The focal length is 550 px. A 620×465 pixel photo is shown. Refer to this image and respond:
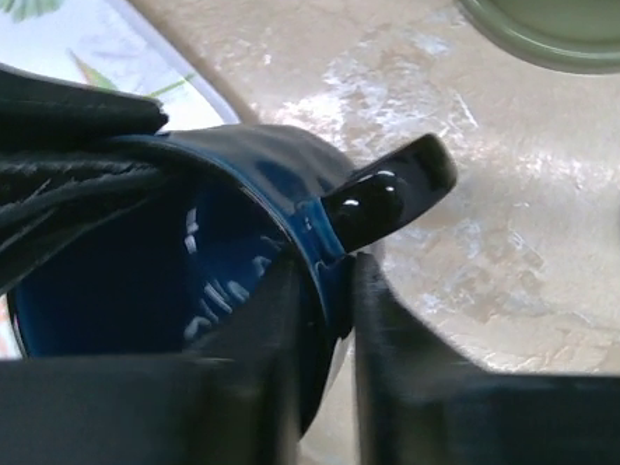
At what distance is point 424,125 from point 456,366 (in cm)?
22.9

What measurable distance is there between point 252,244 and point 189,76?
16.6 cm

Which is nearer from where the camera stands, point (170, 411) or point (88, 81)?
point (170, 411)

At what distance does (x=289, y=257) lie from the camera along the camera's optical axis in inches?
5.51

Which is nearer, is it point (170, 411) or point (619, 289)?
point (170, 411)

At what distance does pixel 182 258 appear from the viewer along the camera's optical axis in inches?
7.57

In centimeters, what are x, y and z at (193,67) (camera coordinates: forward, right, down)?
(31.9, -6.8, -9.6)

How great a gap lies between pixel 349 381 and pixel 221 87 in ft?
0.599

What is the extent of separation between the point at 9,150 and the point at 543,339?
260mm

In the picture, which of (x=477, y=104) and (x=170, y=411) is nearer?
(x=170, y=411)

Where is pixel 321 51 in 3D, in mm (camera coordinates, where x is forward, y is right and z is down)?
(299, 6, -100)

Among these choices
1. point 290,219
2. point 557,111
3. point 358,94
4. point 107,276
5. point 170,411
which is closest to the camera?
point 170,411

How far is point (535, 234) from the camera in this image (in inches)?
10.97

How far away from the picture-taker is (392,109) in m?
0.292

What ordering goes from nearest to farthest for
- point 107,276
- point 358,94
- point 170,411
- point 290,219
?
point 170,411, point 290,219, point 107,276, point 358,94

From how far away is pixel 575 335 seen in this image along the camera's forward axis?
0.912 feet

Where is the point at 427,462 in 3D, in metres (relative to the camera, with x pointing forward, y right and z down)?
(0.049, 0.010, 0.020)

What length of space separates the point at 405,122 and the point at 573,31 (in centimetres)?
9.4

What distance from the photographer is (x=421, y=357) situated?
80 mm

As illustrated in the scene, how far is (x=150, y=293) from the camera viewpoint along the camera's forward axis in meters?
0.184

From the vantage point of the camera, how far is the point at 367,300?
10.9 centimetres

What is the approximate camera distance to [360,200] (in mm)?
119

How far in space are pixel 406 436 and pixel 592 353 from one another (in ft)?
0.880
